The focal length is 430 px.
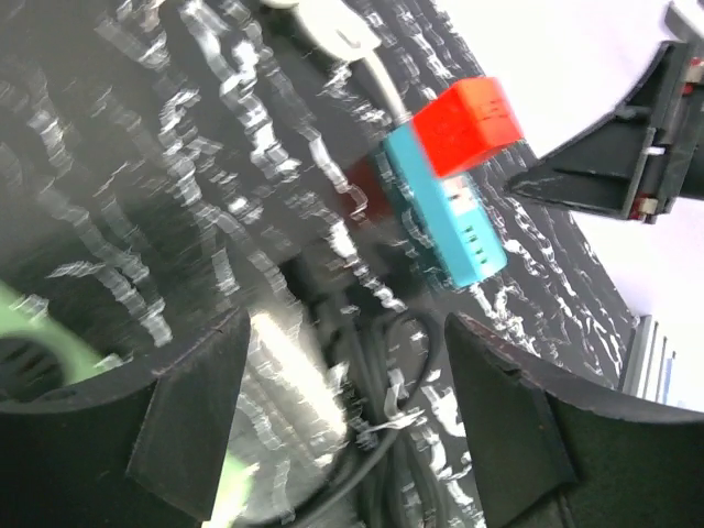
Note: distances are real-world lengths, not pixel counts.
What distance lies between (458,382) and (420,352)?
8.29 inches

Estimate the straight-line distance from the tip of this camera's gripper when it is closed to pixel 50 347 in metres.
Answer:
0.126

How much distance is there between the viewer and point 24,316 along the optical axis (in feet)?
0.570

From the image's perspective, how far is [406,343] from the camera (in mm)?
338

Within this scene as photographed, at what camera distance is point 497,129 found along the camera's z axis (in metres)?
0.344

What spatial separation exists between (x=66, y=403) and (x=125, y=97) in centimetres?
24.8

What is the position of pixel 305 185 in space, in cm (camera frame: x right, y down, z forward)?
(-3.6, -6.2, 32.4)

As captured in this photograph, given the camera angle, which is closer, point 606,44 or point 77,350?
point 77,350

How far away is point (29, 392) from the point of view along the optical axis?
0.164m

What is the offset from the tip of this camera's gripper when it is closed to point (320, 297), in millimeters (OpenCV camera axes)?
(-21, 1, 152)

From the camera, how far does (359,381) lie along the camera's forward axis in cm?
30.0

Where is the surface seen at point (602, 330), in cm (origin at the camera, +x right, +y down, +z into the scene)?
(32.4, 8.2, 55.5)

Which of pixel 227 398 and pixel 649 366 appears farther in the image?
pixel 649 366

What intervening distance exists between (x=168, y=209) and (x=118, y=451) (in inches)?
8.30

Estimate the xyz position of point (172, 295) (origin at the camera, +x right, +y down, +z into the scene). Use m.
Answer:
(-0.102, 0.015, 0.240)

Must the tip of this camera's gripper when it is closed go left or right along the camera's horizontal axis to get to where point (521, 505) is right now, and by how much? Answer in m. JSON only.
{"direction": "right", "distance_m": 0.036}

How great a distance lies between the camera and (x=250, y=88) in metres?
0.320

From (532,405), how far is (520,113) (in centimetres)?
60.9

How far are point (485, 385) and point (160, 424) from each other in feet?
0.252

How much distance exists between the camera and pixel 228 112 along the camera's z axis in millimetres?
301

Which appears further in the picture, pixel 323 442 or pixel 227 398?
pixel 323 442

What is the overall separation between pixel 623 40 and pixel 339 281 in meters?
0.485

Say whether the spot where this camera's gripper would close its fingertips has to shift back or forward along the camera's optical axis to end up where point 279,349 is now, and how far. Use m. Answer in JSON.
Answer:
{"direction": "forward", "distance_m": 0.121}

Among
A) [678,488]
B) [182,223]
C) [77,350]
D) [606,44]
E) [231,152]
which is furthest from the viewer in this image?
[606,44]

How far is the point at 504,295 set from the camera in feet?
1.449

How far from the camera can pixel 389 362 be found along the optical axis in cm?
32.1

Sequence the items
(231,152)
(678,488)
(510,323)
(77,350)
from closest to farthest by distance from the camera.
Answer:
1. (678,488)
2. (77,350)
3. (231,152)
4. (510,323)
